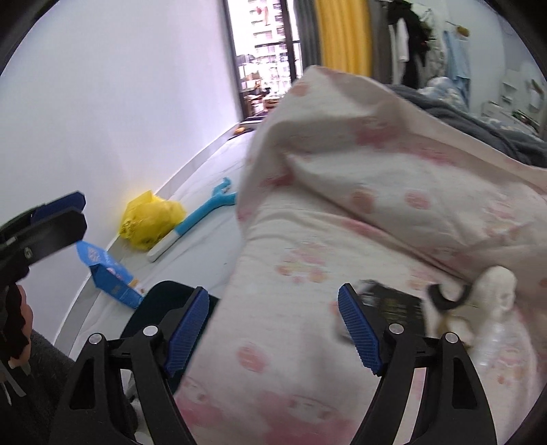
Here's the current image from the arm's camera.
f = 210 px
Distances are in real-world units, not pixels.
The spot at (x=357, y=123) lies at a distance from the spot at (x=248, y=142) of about 169.1cm.
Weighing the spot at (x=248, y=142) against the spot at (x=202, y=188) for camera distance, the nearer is the spot at (x=202, y=188).
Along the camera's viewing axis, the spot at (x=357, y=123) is 22.4cm out.
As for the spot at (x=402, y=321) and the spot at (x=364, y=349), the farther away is the spot at (x=402, y=321).
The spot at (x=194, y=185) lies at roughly 128.9cm from the camera.
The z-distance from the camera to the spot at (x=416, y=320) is 12.8cm.
